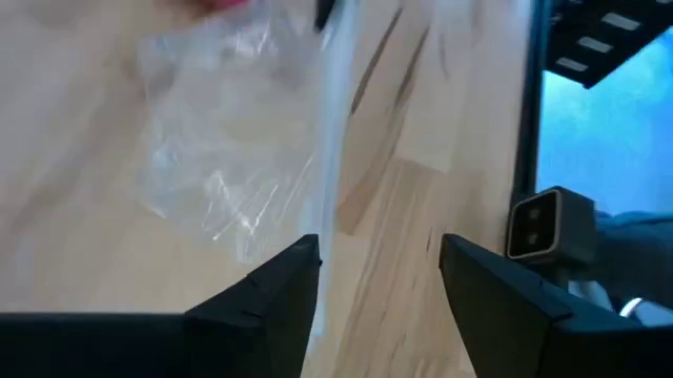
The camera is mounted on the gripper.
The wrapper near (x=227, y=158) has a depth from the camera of 23.9 cm.
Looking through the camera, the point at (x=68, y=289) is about 19.3 cm away.
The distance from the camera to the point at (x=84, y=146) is 22.6 cm.
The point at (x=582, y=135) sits 129.3 cm from the camera.
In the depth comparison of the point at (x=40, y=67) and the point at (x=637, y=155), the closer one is the point at (x=40, y=67).
